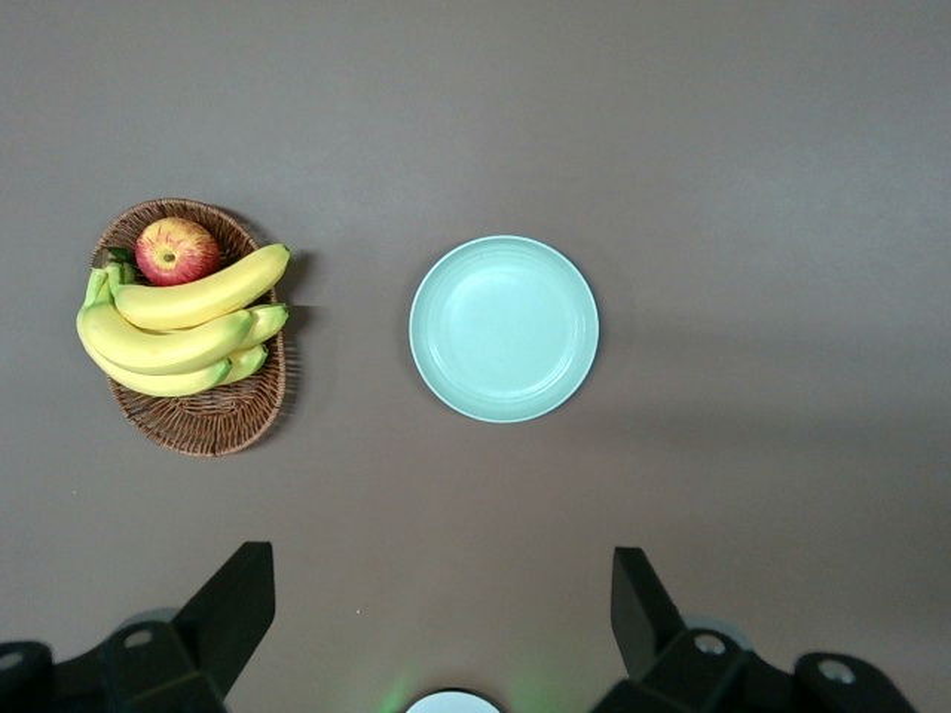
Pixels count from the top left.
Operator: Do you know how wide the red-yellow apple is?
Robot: 7.5 cm
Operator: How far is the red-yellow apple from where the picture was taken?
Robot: 56.0 cm
